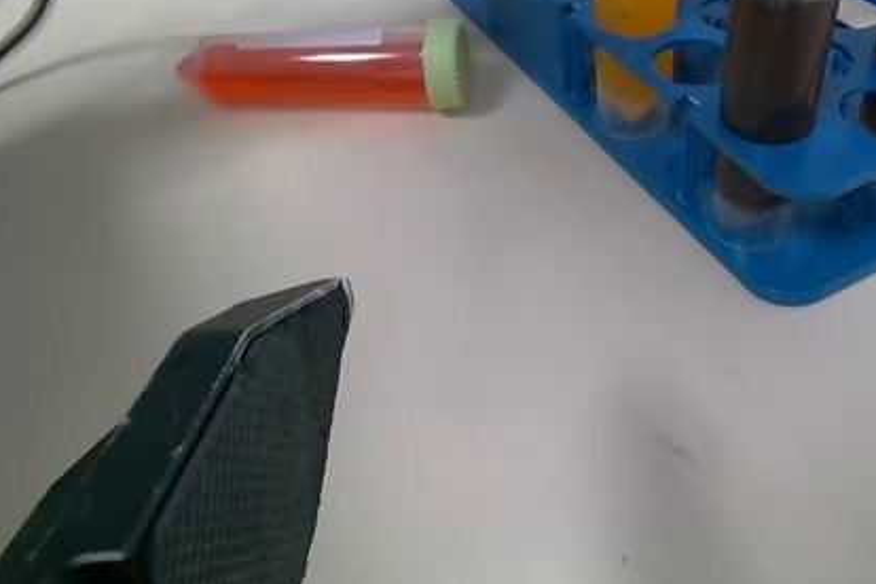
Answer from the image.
Input: What's the orange-filled tube at pixel [352, 66]'s width? Tell me briefly.
Output: 29 mm, roughly.
Input: Report the longest visible dimension of the orange-filled tube at pixel [352, 66]. Answer in a sentence.
Output: I make the orange-filled tube at pixel [352, 66] about 112 mm.
